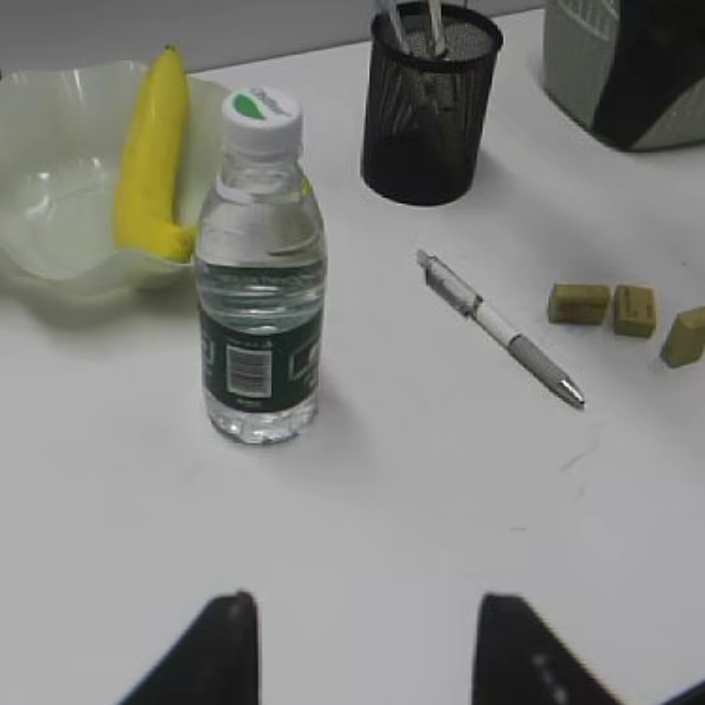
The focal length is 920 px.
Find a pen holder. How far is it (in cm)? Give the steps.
Location: (426, 102)
Opposite edges: (368, 100), (484, 108)
Apparent size = √((484 - 368)² + (108 - 100)²) = 116 px
Physical size ≈ 7.4 cm
Distance = focal length · physical size / apparent size = 920 · 7.4 / 116 = 58.7 cm
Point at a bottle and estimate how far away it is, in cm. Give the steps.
Location: (259, 253)
Opposite edges: (195, 265), (325, 265)
Apparent size = 325 - 195 = 130 px
Physical size ≈ 5.6 cm
Distance = focal length · physical size / apparent size = 920 · 5.6 / 130 = 39.6 cm
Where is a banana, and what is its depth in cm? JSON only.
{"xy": [146, 191], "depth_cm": 54.3}
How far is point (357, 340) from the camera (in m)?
0.525
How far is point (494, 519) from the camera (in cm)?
44.5
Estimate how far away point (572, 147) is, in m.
0.682
